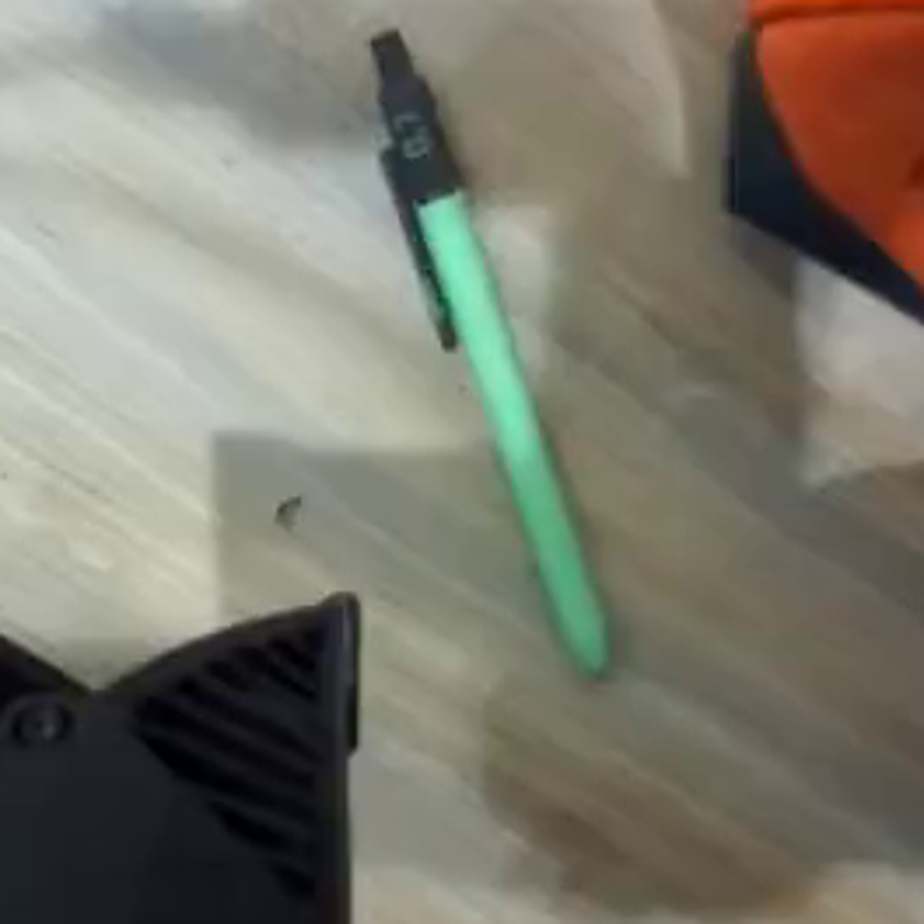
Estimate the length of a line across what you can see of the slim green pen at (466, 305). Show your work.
Actual size ≈ 14.8 cm
Opposite edges: (378, 37), (589, 675)
Size in pixels = √((589 − 378)² + (675 − 37)²) = 672 px
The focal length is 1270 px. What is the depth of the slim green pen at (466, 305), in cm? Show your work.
Distance = focal length × actual size ÷ size in pixels = 1270 × 14.8 ÷ 672 = 28.0 cm
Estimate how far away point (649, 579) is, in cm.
29.8
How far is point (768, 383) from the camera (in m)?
0.284
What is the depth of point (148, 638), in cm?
30.6
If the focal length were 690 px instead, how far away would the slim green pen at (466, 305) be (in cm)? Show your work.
Distance = focal length × actual size ÷ size in pixels = 690 × 14.8 ÷ 672 = 15.2 cm
